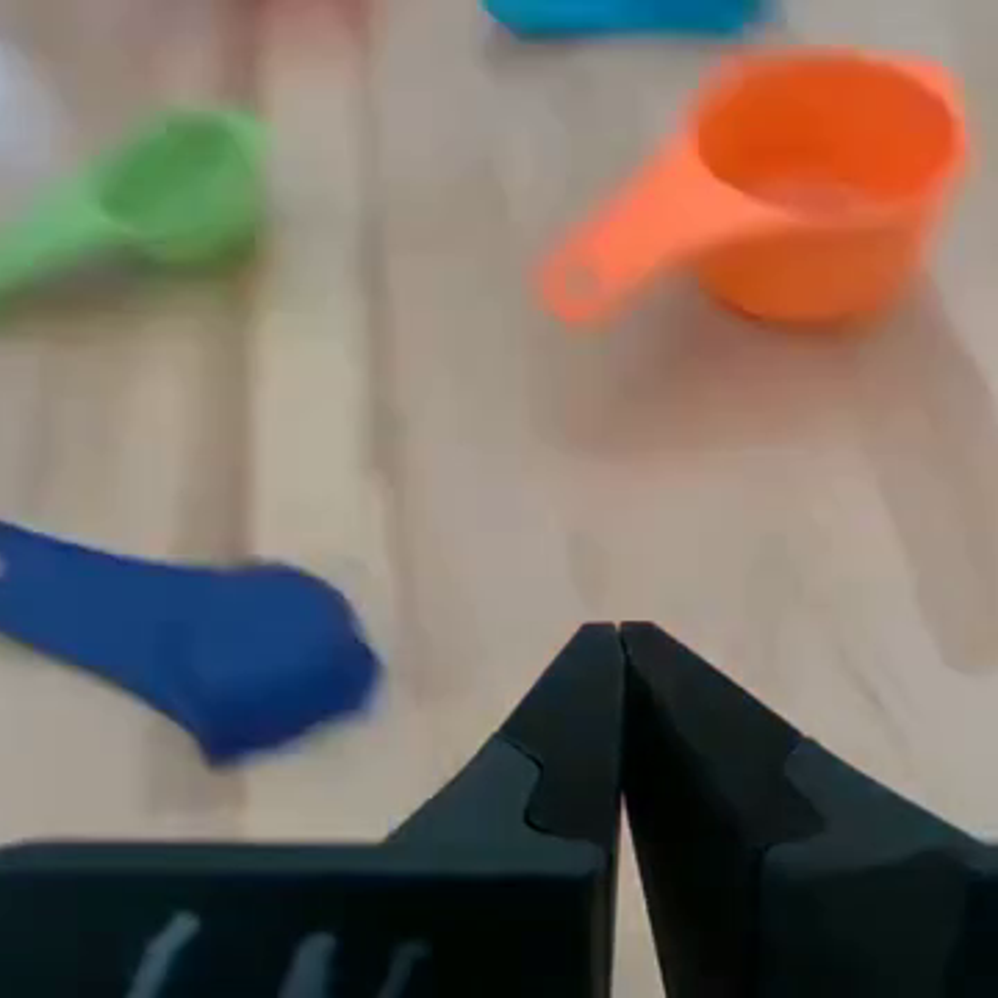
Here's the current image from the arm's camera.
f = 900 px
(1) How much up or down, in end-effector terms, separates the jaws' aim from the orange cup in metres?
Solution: 0.059 m up
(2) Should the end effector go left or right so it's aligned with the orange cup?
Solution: Right
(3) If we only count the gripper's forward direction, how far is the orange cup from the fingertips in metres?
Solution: 0.225 m
